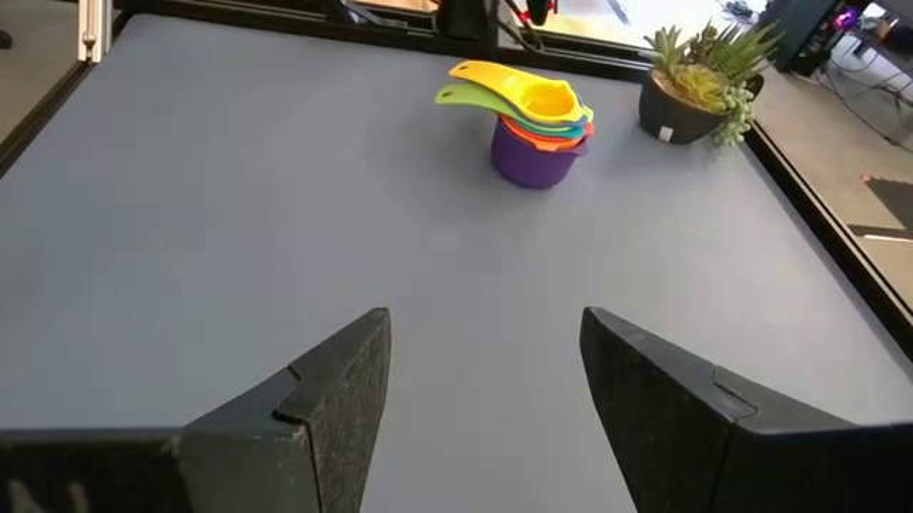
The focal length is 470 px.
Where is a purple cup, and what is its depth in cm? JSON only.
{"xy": [534, 168], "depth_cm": 41.2}
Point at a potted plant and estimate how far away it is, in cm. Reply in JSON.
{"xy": [702, 80], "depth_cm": 48.2}
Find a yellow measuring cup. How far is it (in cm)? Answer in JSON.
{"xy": [544, 97], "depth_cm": 41.0}
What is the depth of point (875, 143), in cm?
244.0
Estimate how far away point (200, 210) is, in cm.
35.4
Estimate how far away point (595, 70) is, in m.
0.601
